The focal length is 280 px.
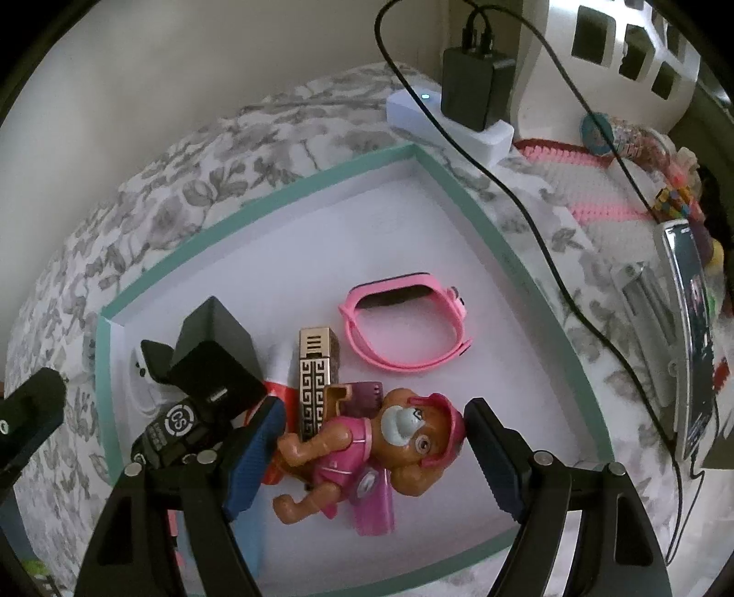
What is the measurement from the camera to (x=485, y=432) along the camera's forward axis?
86 millimetres

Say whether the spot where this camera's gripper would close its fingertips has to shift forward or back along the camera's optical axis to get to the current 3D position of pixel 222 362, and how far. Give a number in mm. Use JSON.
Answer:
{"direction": "back", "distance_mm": 24}

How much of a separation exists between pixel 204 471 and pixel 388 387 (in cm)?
9.8

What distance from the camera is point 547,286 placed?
152mm

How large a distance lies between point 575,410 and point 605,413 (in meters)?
0.035

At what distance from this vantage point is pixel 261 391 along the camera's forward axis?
0.399 feet

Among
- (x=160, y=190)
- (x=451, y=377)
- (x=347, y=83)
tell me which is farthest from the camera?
(x=347, y=83)

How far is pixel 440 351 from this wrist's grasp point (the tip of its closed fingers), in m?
0.044

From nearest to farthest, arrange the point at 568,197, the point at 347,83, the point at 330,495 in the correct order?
the point at 330,495, the point at 568,197, the point at 347,83

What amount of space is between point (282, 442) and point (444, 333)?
9.8cm

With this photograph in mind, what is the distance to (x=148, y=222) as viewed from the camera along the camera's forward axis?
0.220 meters

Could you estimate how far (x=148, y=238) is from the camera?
0.211 m

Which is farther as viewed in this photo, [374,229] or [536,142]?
[536,142]

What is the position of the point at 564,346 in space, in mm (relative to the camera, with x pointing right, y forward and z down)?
(94, 115, 11)

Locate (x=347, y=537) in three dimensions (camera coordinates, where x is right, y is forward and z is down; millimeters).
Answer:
(-13, 117, 112)

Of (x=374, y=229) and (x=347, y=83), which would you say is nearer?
(x=374, y=229)

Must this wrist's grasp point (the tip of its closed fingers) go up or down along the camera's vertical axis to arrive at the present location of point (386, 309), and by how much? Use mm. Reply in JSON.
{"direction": "up", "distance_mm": 44}

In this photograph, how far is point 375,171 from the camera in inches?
6.91

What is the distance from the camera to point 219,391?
111 mm

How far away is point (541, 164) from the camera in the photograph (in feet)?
0.654

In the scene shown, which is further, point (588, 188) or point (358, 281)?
point (588, 188)

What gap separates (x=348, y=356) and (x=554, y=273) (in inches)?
5.33

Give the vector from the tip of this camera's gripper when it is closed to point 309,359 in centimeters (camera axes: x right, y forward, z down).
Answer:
(-3.0, 0.1, -2.0)

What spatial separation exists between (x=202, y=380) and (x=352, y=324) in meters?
0.075

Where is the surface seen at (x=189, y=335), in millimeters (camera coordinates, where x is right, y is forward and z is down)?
(-84, 110, 5)

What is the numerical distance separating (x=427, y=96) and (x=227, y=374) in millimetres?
267

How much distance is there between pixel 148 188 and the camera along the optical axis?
25.2cm
